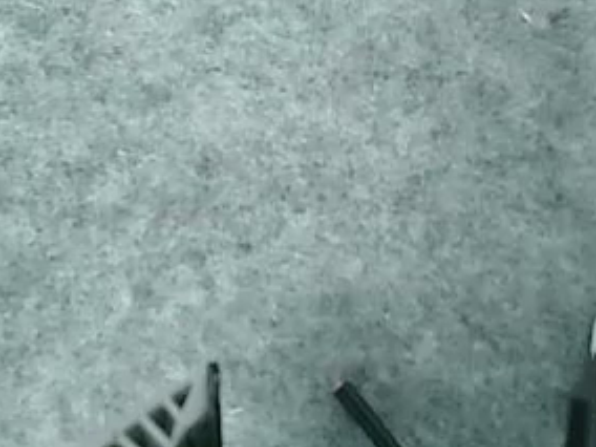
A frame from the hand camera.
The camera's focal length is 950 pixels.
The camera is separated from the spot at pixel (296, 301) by 7.0 in.
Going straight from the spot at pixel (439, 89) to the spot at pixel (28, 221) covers 3.3 in.
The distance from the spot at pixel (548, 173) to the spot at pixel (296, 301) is 2.2 in.
